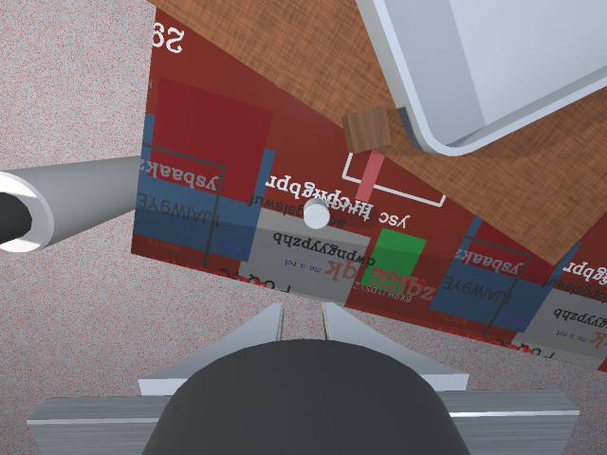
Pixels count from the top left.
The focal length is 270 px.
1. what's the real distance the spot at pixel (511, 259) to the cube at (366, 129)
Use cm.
24.5 cm
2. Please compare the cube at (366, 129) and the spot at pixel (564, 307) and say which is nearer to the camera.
the cube at (366, 129)
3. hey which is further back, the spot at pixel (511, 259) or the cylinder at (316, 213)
the spot at pixel (511, 259)
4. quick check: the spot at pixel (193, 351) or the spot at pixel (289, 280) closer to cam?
the spot at pixel (289, 280)
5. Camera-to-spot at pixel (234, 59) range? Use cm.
26.3 cm
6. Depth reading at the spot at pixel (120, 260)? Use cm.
99.4 cm
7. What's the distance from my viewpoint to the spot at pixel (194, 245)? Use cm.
32.2 cm
